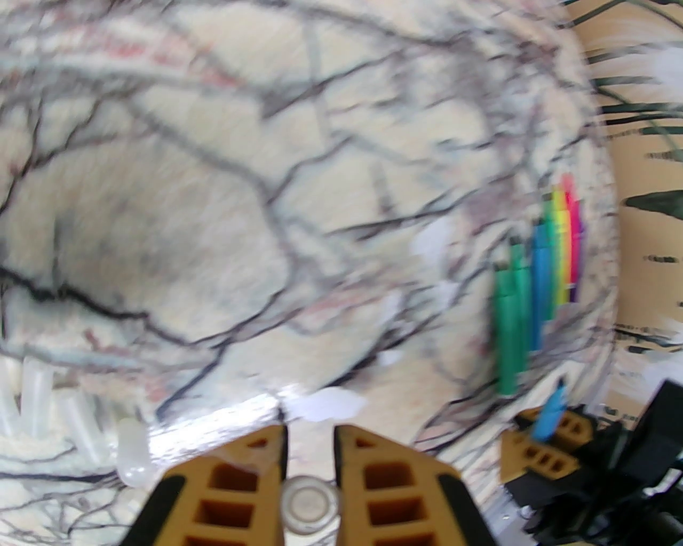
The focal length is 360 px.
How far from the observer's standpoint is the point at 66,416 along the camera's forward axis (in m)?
0.120

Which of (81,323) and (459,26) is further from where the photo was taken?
(459,26)

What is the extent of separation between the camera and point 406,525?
46mm

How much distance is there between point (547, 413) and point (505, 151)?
0.648ft

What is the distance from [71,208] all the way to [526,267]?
29.5 cm

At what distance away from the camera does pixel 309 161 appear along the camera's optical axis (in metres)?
0.168

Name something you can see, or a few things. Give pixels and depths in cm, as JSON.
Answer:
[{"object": "cap", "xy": [309, 504], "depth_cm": 5.8}]

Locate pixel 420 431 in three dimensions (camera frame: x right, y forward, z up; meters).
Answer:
(0.077, 0.218, -0.117)

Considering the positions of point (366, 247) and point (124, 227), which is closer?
point (124, 227)

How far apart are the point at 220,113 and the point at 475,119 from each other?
0.599 ft

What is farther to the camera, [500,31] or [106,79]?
[500,31]

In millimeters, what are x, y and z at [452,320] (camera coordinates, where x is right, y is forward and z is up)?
(94, 221, -38)

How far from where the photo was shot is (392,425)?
205mm

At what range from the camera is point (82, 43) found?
0.369 ft

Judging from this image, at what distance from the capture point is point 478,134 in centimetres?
22.5

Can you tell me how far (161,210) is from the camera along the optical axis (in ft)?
0.457

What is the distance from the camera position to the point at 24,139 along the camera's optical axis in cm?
10.7

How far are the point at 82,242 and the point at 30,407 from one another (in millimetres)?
82
